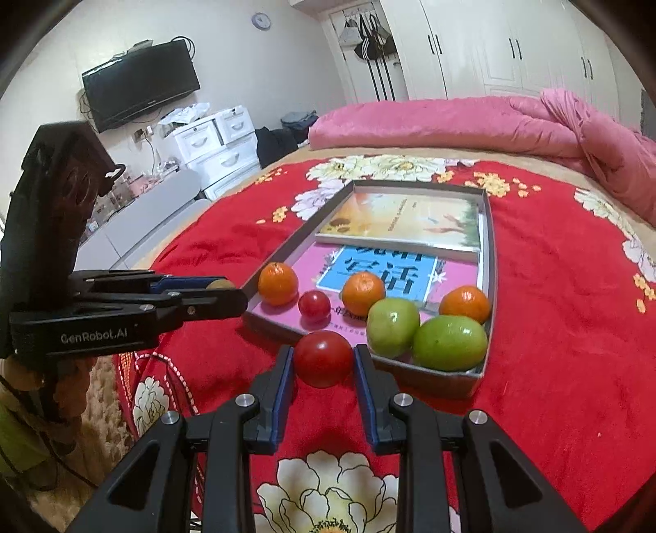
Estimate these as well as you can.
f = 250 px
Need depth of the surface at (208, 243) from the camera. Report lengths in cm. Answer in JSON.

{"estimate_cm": 40.4}

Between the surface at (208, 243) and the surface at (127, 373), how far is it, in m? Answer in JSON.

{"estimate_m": 0.256}

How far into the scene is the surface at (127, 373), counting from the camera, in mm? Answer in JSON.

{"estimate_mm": 242}

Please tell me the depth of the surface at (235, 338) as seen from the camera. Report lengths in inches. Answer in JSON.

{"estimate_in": 9.5}

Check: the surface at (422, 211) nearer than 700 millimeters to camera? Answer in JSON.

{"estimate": true}

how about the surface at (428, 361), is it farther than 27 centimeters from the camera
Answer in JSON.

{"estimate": false}

